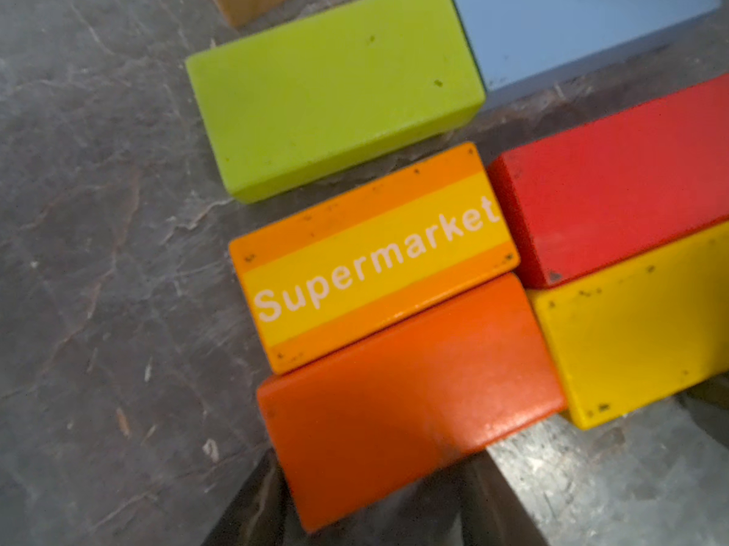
Input: How far must the end effector travel sideways and vertically to aim directly at the orange block seen at column 379, row 414? Round it.
Output: right by 0.00 m, up by 0.02 m
Input: To grab the red block seen at column 631, row 180, do I steer left or right?
Output: right
Input: Check whether the Supermarket block seen at column 399, row 244 sits less than 0.03 m away from the jaw tips.
Output: no
